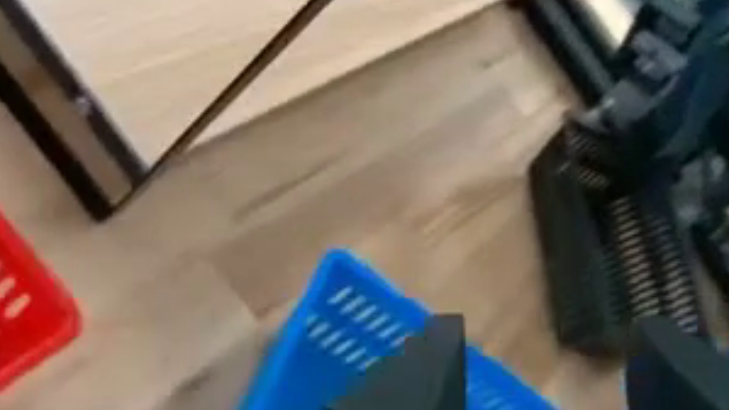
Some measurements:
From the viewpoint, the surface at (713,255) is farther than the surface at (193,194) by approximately 24.9 centimeters.
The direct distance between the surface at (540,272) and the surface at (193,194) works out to 23.4 centimeters.
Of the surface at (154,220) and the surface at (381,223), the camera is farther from the surface at (381,223).
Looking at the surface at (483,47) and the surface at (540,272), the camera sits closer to the surface at (540,272).
